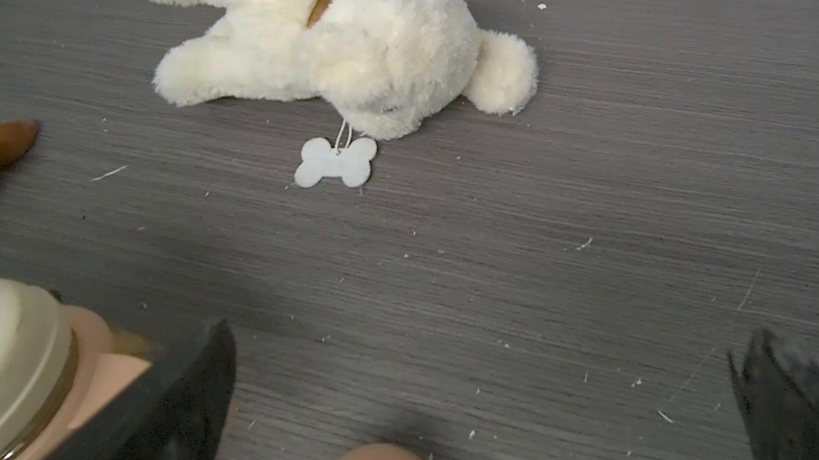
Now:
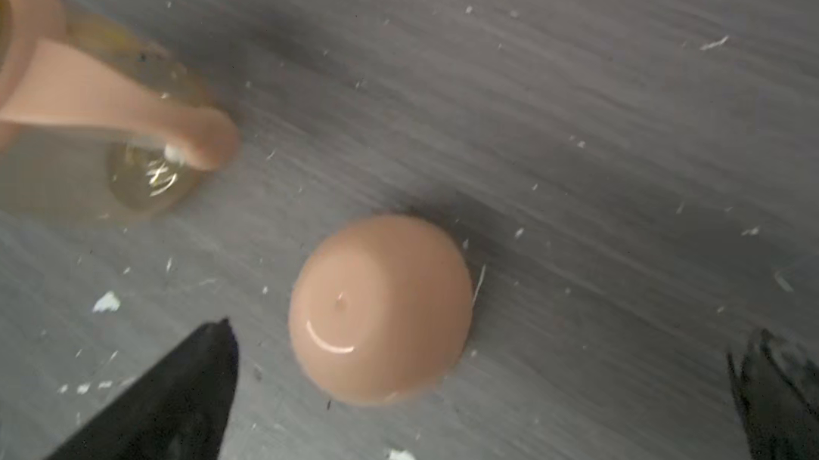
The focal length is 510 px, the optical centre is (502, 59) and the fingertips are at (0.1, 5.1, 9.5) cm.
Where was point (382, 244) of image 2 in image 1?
out of view
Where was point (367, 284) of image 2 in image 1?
out of view
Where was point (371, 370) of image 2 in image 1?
out of view
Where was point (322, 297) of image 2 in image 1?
out of view
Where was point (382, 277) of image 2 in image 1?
out of view
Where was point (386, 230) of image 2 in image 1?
[368, 457]
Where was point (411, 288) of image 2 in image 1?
out of view
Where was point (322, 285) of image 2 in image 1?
out of view
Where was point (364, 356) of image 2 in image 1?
out of view
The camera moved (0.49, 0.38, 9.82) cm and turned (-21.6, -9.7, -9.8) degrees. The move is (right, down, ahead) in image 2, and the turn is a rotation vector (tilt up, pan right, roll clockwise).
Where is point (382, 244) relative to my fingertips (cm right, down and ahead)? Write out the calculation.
In image 1: out of view, so can't triangulate
Depth by eye ~ 16.4 cm
Right of the camera ~ -3.9 cm
Down from the camera ~ 5.5 cm
From the fingertips = (right, down, depth) - fingertips = (-3.9, 5.5, 16.4) - (0.1, 5.1, 9.5) = (-4.0, 0.4, 6.9) cm
Between the fingers? no
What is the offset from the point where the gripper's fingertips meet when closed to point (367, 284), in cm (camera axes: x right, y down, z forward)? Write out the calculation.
In image 1: out of view, so can't triangulate
Depth by eye ~ 15.4 cm
Right of the camera ~ -4.1 cm
Down from the camera ~ 6.3 cm
From the fingertips = (right, down, depth) - fingertips = (-4.1, 6.3, 15.4) - (0.1, 5.1, 9.5) = (-4.2, 1.2, 5.9) cm
Between the fingers? no
